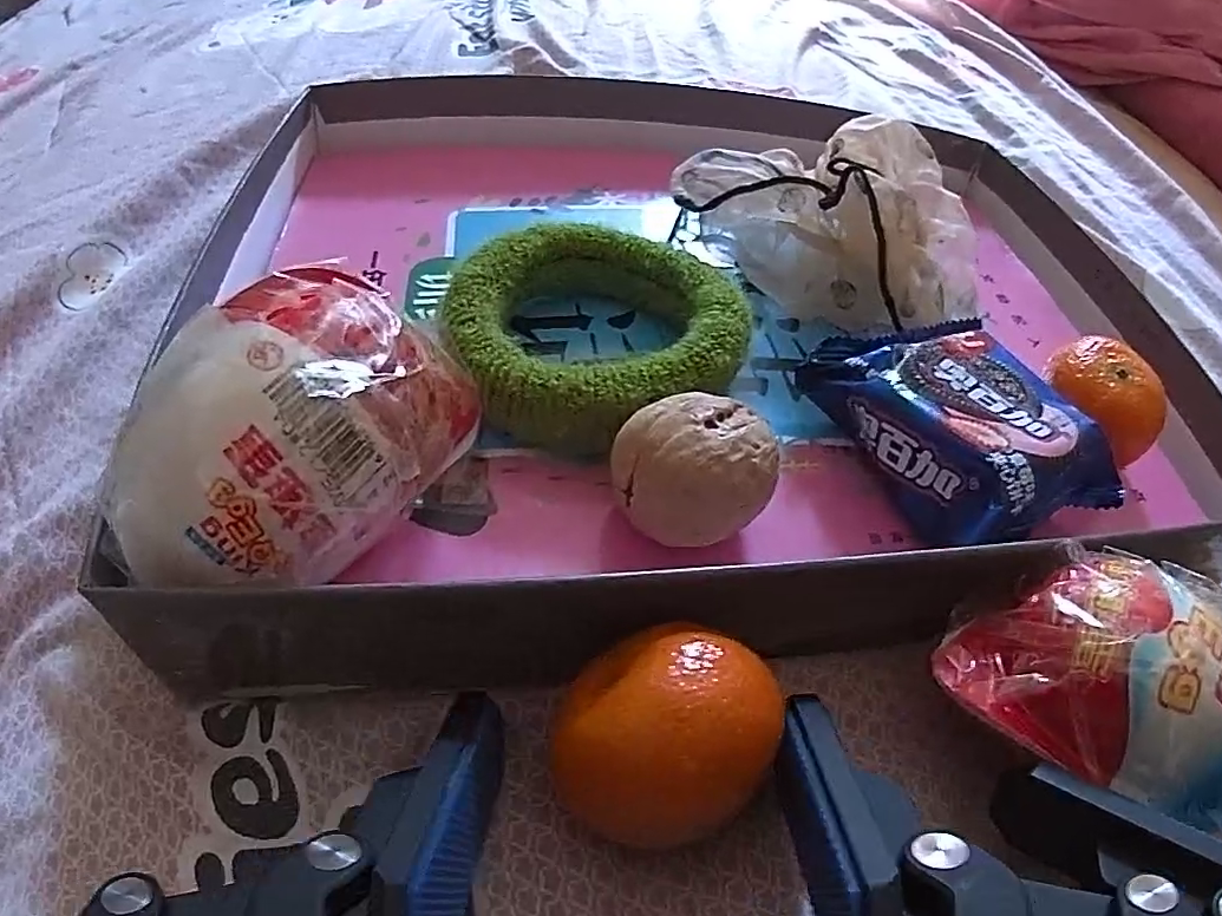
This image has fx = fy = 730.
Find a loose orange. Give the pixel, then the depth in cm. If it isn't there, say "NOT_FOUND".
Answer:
column 662, row 734, 10.1cm
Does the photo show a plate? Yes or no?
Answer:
no
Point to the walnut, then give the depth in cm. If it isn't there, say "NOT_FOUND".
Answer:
column 691, row 469, 13.4cm
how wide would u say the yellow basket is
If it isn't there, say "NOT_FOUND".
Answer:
NOT_FOUND
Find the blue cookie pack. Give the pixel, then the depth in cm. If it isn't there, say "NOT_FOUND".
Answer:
column 962, row 446, 14.5cm
